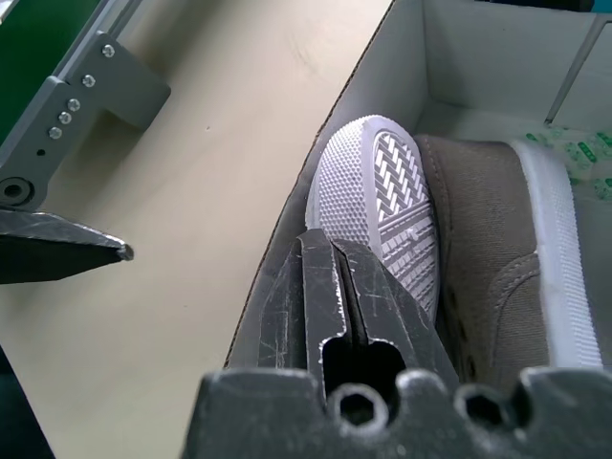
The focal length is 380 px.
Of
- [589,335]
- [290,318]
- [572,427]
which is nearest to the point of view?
[572,427]

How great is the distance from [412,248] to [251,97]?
0.17 meters

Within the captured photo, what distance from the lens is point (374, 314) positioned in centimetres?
6.5

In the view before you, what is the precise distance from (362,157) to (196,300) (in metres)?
0.14

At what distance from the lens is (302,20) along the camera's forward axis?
0.26 meters

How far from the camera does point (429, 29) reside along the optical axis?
0.17 m

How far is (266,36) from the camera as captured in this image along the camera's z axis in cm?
26.0

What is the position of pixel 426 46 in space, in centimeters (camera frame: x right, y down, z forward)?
(5.9, -8.6, 17.6)

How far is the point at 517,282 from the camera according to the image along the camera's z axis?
11.7 centimetres

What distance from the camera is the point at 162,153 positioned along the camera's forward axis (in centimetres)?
25.6

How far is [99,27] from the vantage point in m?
0.22

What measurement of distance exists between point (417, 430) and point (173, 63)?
0.964 ft

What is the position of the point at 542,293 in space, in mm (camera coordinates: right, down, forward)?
(73, 19, 113)

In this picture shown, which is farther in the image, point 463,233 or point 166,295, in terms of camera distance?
point 166,295

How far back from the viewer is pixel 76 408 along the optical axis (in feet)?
0.71

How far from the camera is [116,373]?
8.46 inches

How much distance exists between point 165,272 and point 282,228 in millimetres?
138

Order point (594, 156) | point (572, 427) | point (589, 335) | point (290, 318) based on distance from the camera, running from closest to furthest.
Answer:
point (572, 427), point (290, 318), point (589, 335), point (594, 156)

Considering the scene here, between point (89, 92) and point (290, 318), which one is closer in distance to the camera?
point (290, 318)

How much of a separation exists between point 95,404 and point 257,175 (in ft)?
0.53

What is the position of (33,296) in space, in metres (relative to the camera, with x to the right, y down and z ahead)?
(-0.183, 0.046, 0.255)

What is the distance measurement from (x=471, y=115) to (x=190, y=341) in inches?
7.67
